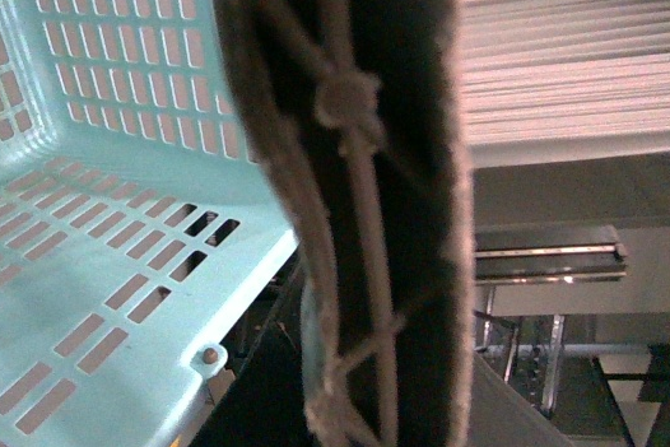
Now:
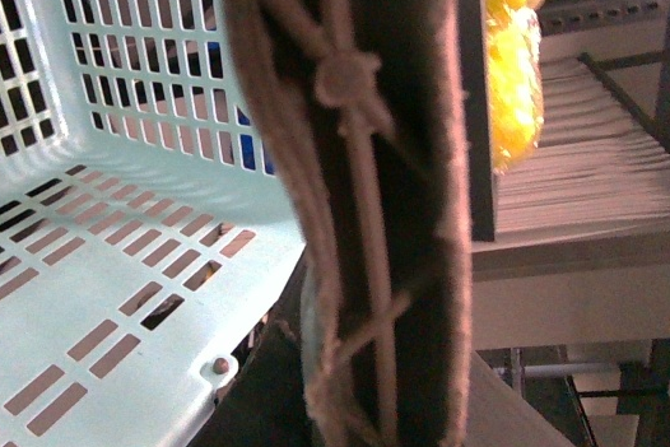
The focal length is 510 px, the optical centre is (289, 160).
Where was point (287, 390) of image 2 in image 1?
on the gripper
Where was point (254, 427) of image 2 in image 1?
on the gripper
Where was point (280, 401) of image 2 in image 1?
on the gripper
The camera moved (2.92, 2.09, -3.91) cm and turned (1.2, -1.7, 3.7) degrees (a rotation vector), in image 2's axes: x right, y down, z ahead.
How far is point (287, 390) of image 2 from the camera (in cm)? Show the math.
In image 1: it moves with the camera, so can't triangulate
Depth: about 7.0 cm
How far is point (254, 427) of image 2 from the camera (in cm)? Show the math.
In image 1: it moves with the camera, so can't triangulate
Depth: about 6.4 cm
